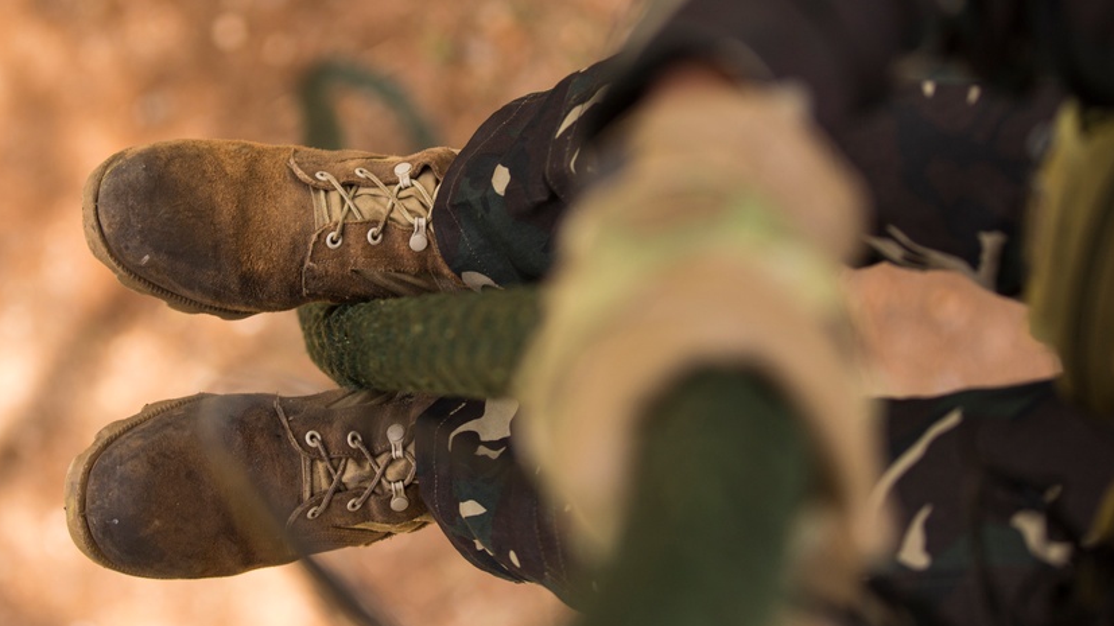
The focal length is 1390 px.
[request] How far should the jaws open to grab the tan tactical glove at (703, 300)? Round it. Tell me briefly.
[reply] 9 centimeters, roughly.
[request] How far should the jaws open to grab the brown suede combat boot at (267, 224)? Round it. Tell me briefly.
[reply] 10 centimeters, roughly.
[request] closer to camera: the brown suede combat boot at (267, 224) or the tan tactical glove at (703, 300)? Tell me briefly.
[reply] Looks like the tan tactical glove.
